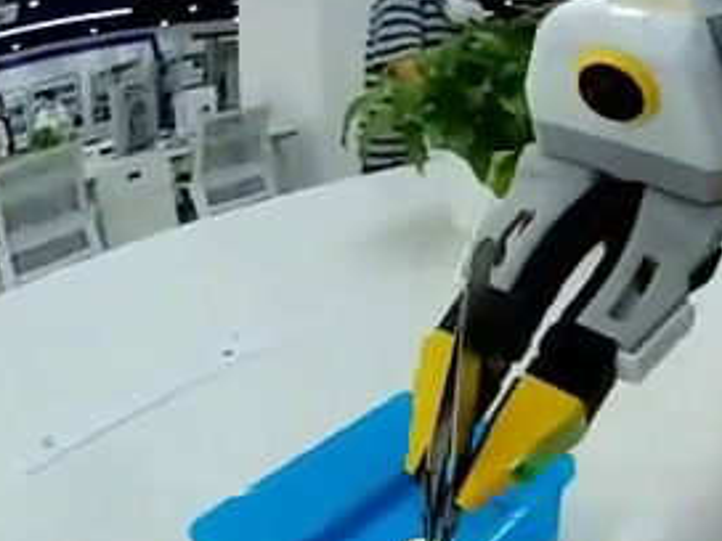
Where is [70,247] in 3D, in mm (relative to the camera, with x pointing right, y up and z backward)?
(-1291, 126, -2217)

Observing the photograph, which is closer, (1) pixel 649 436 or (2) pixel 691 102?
(2) pixel 691 102

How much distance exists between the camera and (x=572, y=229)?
195mm

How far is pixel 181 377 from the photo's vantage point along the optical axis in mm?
509

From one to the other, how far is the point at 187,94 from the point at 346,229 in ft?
9.770

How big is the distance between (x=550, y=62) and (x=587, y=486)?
0.843ft

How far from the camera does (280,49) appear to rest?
3.345 metres

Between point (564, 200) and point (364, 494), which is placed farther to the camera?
point (364, 494)

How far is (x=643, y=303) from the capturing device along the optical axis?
15.9 cm

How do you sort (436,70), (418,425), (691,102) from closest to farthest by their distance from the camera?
1. (691,102)
2. (418,425)
3. (436,70)

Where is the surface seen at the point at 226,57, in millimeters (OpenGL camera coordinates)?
(-1477, 2119, -5330)

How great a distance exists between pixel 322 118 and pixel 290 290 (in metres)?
2.684

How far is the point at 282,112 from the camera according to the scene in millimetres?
3433

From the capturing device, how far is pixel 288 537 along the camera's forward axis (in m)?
0.285

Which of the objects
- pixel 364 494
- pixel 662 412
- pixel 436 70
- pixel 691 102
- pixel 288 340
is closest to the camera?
pixel 691 102

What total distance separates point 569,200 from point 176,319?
1.781 feet

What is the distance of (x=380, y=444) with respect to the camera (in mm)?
326

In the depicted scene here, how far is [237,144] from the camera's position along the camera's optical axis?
2877mm

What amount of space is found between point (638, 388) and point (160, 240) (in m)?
0.881

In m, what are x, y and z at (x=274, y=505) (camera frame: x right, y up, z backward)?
(-0.052, -0.120, -0.279)

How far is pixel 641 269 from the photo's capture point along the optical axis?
16.7 cm

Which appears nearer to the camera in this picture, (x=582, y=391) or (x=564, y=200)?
(x=582, y=391)

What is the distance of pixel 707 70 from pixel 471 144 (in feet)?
1.892
